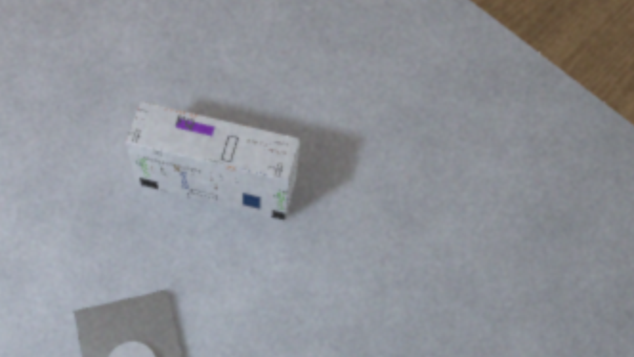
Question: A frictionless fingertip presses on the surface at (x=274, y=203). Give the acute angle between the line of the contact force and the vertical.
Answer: About 90°

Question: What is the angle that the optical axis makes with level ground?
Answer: About 63°

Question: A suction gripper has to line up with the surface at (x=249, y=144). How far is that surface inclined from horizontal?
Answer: About 0°

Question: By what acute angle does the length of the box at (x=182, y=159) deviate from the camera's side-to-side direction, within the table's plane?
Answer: About 13°

